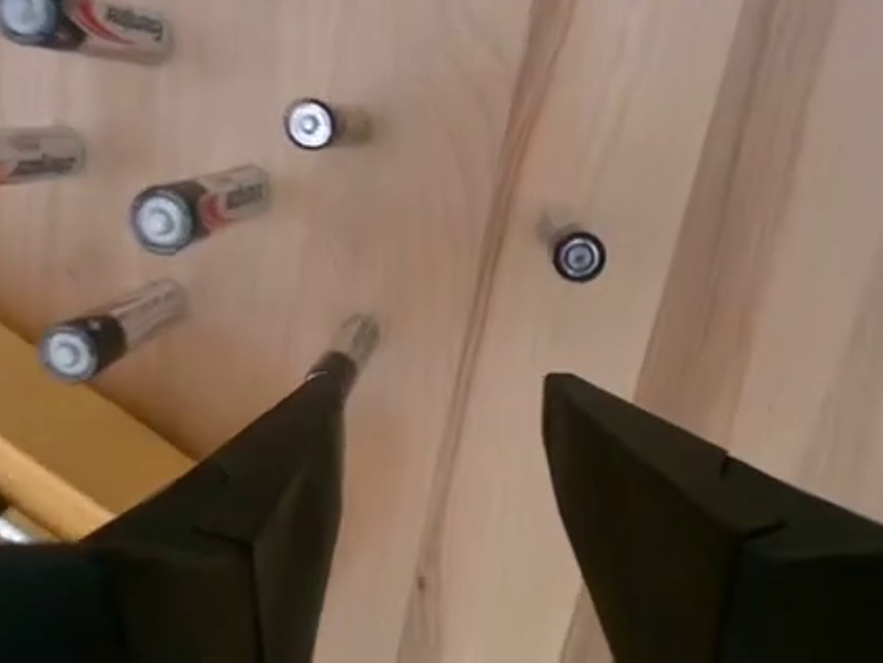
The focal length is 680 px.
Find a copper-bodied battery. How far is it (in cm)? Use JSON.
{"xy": [183, 210], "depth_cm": 14.2}
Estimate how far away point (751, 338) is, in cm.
17.9
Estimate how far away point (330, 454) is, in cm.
9.5
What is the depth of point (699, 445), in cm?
7.9
